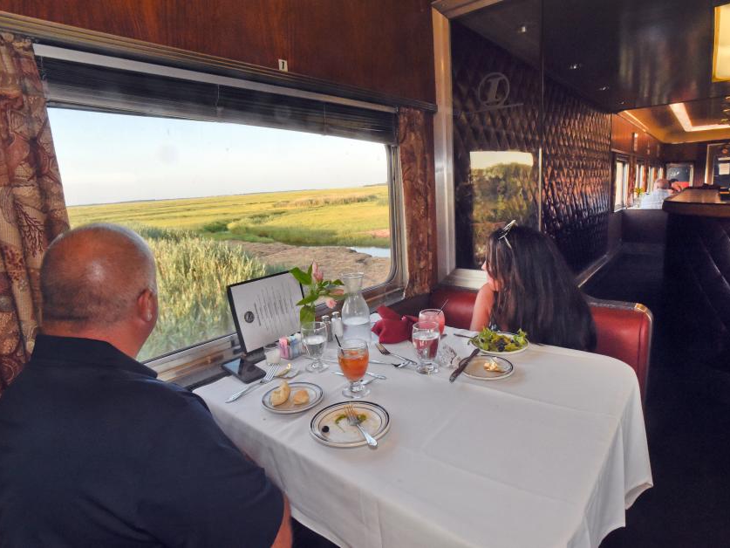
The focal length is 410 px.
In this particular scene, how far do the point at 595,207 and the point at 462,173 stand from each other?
13.5ft

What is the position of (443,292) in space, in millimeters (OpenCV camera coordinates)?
(518, 123, 2647)

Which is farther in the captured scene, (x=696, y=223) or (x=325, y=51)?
(x=696, y=223)

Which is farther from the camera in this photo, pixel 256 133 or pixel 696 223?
pixel 696 223

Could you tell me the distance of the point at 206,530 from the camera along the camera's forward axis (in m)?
0.82

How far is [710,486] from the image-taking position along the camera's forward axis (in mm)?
1769

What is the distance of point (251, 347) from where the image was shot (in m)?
1.73

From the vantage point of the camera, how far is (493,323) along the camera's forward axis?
1.83 meters

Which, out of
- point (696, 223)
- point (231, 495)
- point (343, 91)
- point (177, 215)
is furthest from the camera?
point (696, 223)

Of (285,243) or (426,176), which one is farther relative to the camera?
(426,176)

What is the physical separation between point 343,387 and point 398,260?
1.63 m

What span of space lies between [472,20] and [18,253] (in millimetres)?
3048

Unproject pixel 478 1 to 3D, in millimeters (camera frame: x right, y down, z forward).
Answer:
(757, -1813, 2674)

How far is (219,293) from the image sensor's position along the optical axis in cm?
201

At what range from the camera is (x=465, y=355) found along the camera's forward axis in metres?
1.50

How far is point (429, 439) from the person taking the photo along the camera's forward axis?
101 cm

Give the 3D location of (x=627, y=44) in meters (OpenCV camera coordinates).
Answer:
(2.48, -2.16, 3.72)

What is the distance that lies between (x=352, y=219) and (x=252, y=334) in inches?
47.1

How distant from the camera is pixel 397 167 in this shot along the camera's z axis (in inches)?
108

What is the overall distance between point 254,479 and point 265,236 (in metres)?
1.52

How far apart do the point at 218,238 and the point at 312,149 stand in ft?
2.52

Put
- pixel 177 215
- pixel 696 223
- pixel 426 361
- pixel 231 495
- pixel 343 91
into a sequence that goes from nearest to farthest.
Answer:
1. pixel 231 495
2. pixel 426 361
3. pixel 177 215
4. pixel 343 91
5. pixel 696 223

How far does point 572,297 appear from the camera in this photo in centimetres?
166
